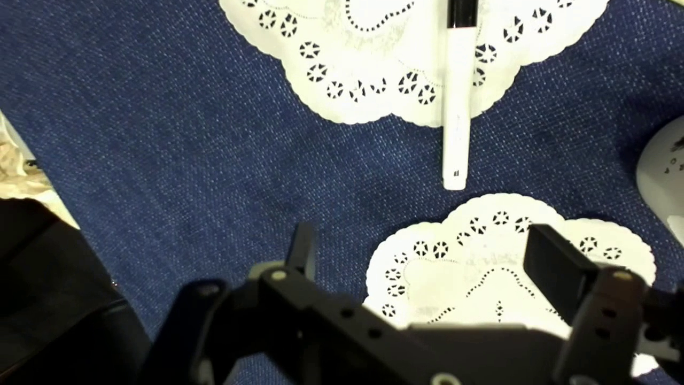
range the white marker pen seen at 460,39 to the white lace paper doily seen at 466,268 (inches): 6.5
